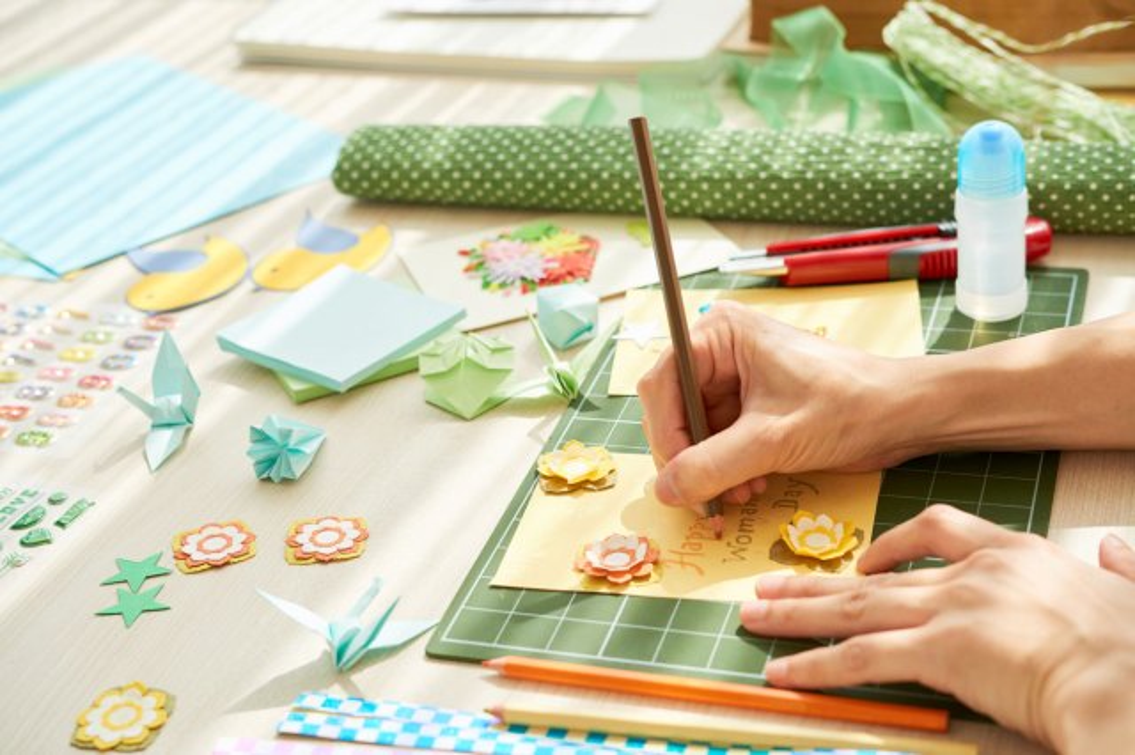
> What's the depth of pixel (992, 236) in this frame?
Around 1.072 m.
> Hey, which is nearer the camera, the green cutting mat or the glue bottle?
That's the green cutting mat.
> What's the depth to the yellow greeting card at (678, 536)?
About 0.963 m from the camera.
> distance from camera to the blue bottle cap?
Somewhere near 1.052 m.
> Is pixel (57, 520) farther from the camera than pixel (139, 185), or is it the other way around?
Pixel (139, 185) is the more distant one.
> Please compute the straight-line distance between the yellow greeting card at (678, 536) and the glue bottle at (992, 224).
Best guess: 0.229 m.
> What's the z-distance of pixel (318, 560) from the camera?
That's 0.979 m.
